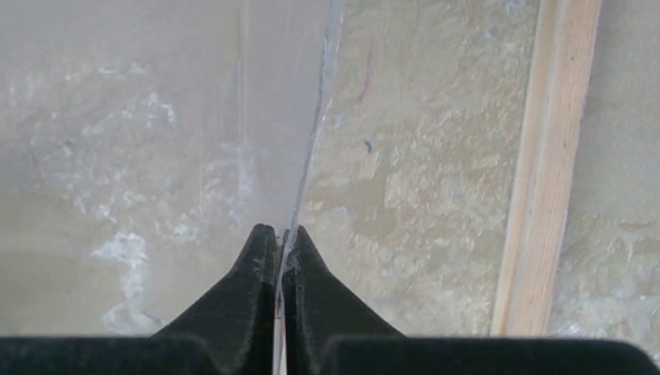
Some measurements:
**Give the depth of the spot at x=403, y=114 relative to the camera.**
About 0.267 m.

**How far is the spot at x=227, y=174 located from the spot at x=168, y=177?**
About 0.032 m.

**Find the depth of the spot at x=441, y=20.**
About 0.260 m.

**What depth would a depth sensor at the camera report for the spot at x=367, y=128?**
About 0.270 m.

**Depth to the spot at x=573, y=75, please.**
About 0.254 m.

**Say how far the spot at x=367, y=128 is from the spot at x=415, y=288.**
About 0.078 m.

